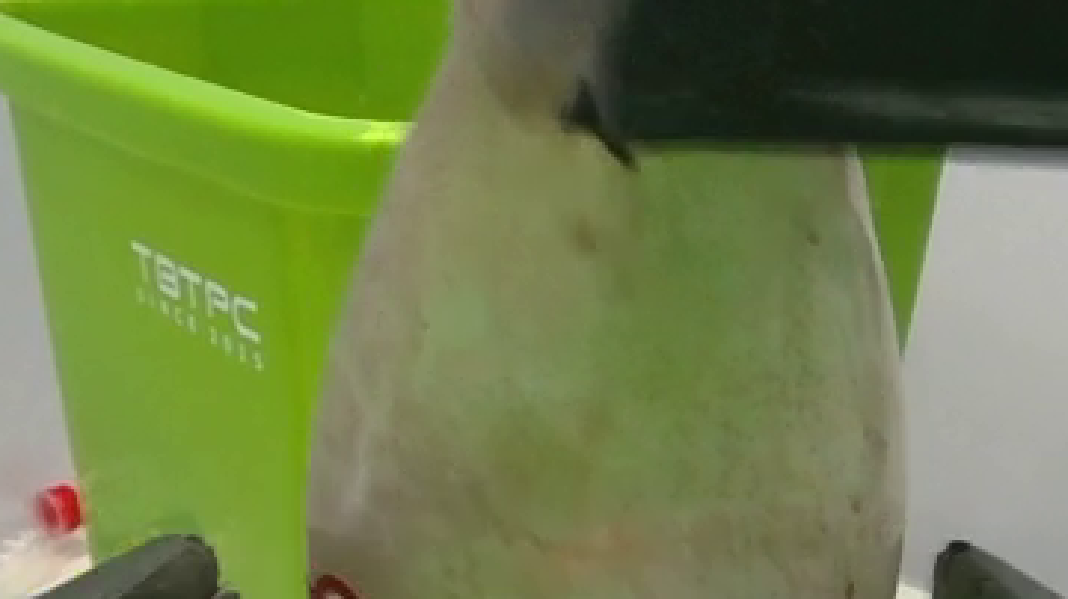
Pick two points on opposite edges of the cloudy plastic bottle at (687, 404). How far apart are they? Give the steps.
Real span ≈ 4.9 cm
Edges: (322, 392), (901, 411)
Span in pixels = √((901 − 322)² + (411 − 392)²) = 579 px
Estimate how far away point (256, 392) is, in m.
0.362
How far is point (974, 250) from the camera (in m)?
0.829
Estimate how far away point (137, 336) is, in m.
0.416
